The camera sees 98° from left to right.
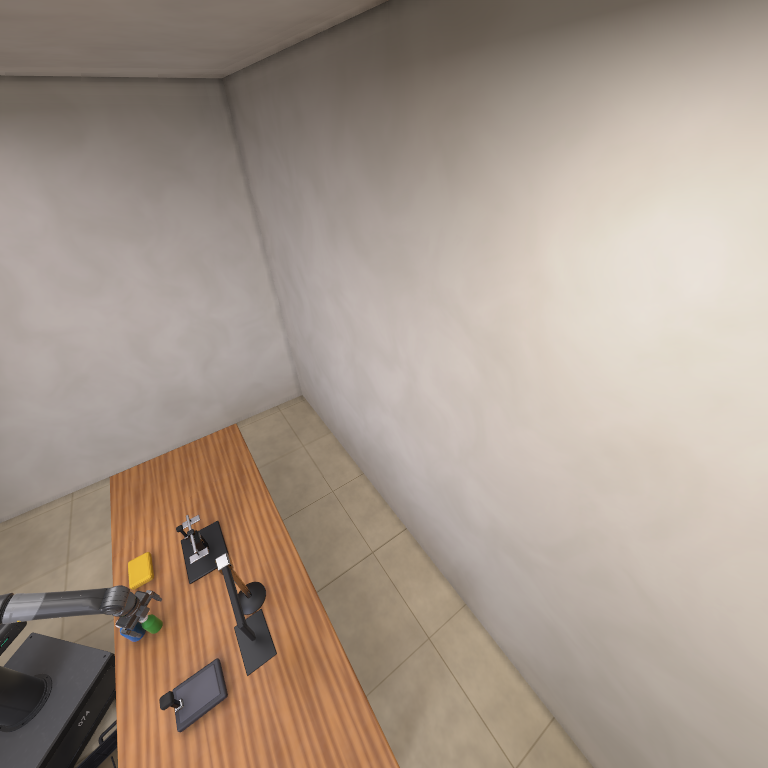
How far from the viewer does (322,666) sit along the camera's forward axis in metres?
1.222

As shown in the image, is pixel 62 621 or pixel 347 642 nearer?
pixel 347 642

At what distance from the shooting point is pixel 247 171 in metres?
2.327

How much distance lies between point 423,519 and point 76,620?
2250mm

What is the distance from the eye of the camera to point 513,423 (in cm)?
108.7

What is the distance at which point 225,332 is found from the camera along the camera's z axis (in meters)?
2.851

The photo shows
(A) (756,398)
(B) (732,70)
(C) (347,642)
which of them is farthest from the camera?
(C) (347,642)

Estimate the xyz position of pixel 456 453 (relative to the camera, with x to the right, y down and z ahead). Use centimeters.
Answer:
(32.0, 30.7, 145.3)

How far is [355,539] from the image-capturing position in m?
2.378

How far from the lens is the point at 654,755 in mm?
1136

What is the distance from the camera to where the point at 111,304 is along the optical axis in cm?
230.5

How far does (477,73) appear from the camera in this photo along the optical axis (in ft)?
2.463

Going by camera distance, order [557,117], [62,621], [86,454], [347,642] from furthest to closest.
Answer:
[86,454] → [62,621] → [347,642] → [557,117]

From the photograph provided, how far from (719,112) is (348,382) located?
1.966 meters

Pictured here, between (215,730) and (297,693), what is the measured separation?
0.897ft

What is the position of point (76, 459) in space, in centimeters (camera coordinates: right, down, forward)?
(-250.0, 61.4, 267.7)

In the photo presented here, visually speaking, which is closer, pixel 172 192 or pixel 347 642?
pixel 347 642

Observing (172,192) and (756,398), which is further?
(172,192)

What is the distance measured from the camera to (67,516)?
2.613m

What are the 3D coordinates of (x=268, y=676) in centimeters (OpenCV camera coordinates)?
(-42.3, 107.1, 120.6)

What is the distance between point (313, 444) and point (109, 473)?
176.9 centimetres

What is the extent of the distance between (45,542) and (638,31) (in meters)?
3.911

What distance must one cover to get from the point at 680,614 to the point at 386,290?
4.504 ft
